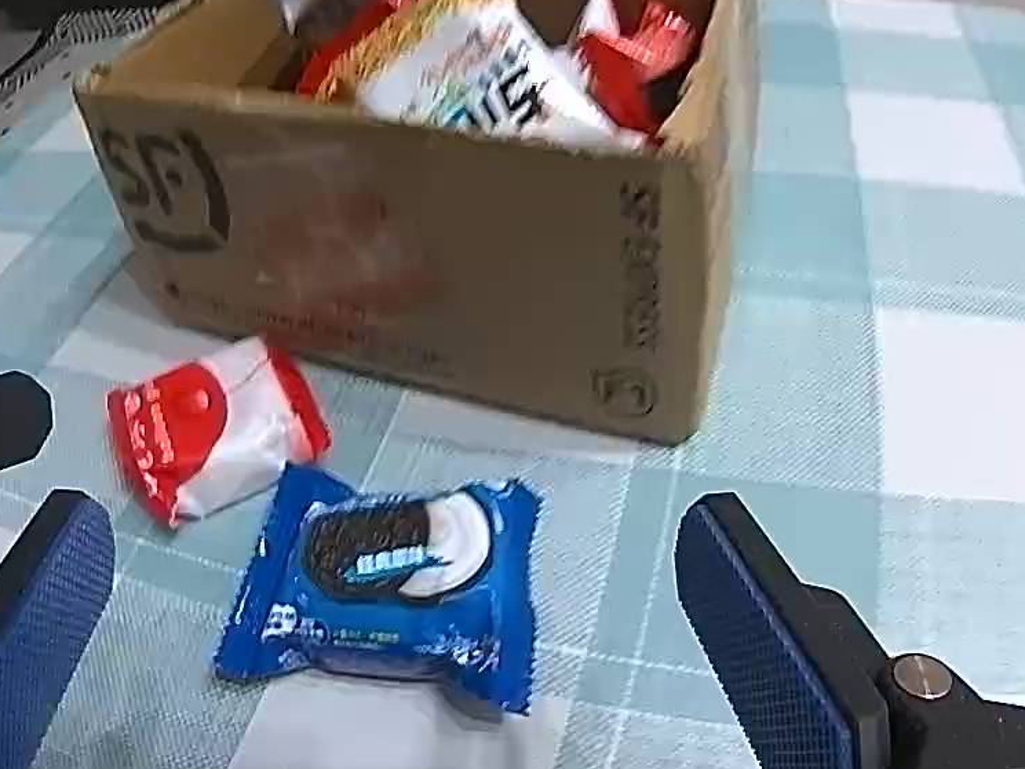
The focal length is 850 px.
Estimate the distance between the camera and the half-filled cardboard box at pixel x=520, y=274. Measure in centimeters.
Roughly 20.8cm.
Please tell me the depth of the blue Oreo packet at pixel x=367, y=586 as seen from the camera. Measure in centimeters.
18.9cm from the camera.
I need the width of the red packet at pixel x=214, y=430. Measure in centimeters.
6.3cm or so.
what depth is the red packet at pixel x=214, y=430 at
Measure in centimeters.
Approximately 24.4cm.
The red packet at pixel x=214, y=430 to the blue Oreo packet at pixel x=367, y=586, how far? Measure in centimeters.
About 7.7cm, straight-line.
